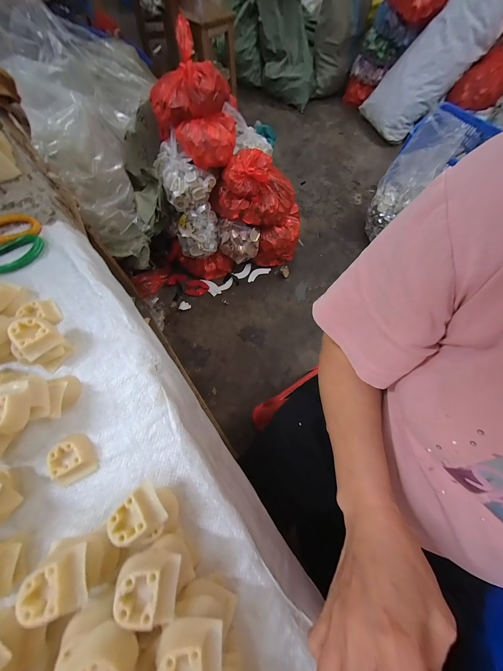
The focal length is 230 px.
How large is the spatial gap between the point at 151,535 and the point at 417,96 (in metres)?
2.467

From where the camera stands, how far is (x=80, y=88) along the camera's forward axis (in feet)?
2.277

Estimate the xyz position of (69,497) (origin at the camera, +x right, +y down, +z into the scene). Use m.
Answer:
(-0.187, 0.167, 0.235)

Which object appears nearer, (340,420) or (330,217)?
(340,420)

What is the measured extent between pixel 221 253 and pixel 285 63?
1671mm

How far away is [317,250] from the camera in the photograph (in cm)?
128.0

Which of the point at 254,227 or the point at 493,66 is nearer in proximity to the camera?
the point at 254,227

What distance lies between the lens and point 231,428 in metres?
0.882

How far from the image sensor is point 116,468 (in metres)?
0.245

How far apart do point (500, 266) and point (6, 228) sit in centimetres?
56.1

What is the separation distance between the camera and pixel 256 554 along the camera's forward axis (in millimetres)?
224

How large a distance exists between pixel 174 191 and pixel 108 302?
2.513 feet

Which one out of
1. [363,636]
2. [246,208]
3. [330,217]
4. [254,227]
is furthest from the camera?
[330,217]

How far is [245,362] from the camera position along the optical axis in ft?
3.367

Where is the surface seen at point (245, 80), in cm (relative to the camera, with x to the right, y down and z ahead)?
(-4.7, -186.1, 166.7)

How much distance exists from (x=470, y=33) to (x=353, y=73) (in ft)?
2.250

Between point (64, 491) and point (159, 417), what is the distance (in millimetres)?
113

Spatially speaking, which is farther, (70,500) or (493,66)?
(493,66)

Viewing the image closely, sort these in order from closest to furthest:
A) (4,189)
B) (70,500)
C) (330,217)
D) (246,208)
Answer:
(70,500)
(4,189)
(246,208)
(330,217)

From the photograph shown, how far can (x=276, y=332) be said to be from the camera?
3.425 feet

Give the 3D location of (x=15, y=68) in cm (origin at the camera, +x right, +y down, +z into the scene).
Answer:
(-60.0, -67.9, 58.2)

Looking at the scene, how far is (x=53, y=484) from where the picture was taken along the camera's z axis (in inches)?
9.26

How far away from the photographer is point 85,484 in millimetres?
239
